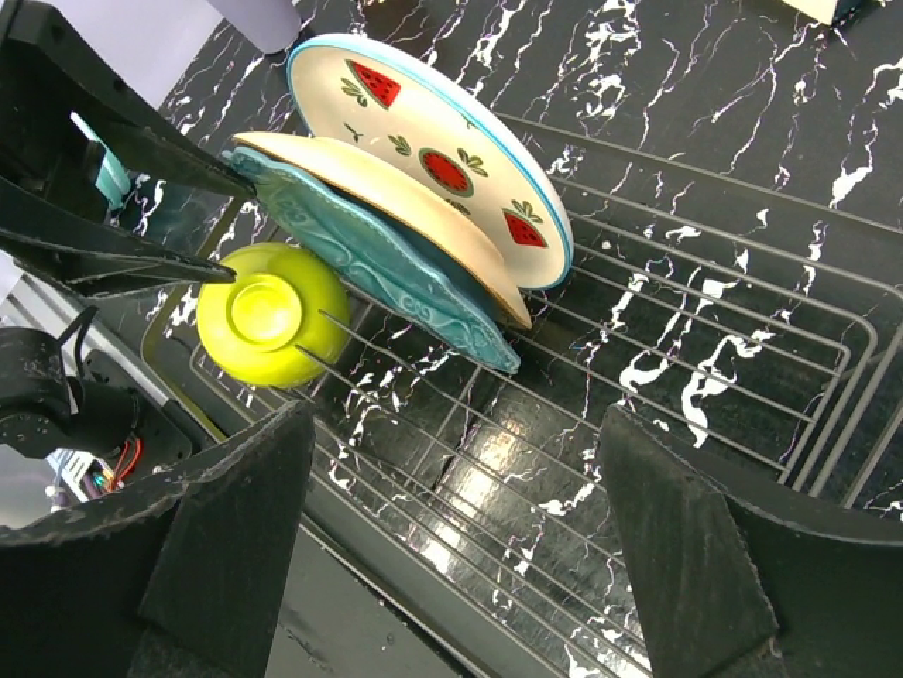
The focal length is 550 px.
Operator: How far is the dish rack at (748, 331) laterally from where the fingertips are? Roughly is fine.
Robot: right: 0.19 m
Operator: What's the horizontal offset of the yellow-green bowl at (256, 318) from the tool tip in this view? Roughly is fine.
Robot: left: 0.13 m
Operator: Measure the sideways offset of the white plate at (361, 92) from the jaws. Roughly is fine.
Robot: left: 0.05 m
